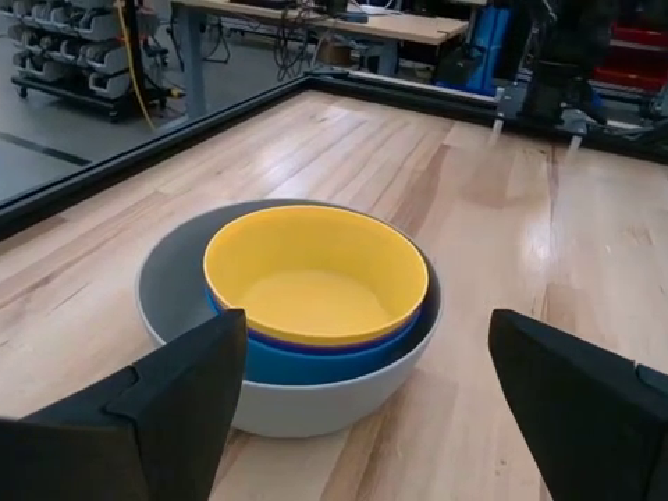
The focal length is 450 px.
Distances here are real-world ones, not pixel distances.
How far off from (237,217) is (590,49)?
1.831 feet

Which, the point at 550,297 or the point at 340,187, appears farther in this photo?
the point at 340,187

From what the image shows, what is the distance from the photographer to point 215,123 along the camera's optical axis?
55.6 cm

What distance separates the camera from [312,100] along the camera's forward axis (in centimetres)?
70.8

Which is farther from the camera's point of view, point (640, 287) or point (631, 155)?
point (631, 155)

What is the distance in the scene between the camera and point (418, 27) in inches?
88.22

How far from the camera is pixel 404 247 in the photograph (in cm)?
25.7

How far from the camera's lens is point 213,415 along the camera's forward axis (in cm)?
8.4

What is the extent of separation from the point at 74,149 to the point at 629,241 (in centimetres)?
265.6

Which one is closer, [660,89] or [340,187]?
[340,187]

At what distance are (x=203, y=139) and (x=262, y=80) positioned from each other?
3.29 meters

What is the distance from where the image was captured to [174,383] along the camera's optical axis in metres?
0.07

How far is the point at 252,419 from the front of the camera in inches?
7.79

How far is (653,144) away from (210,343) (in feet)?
2.45

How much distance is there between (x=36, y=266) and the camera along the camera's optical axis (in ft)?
1.01

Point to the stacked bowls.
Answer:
(292, 313)

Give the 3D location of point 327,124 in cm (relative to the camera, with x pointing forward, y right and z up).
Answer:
(62.0, -0.9, 17.3)

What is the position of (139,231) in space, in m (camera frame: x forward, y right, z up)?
(0.360, -0.156, 0.015)
